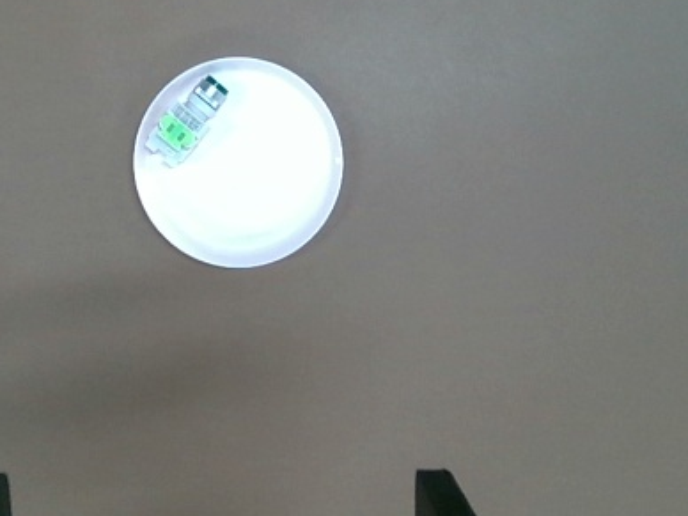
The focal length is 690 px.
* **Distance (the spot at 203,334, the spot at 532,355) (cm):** 30.7
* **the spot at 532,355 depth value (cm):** 66.7
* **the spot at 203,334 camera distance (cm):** 63.1
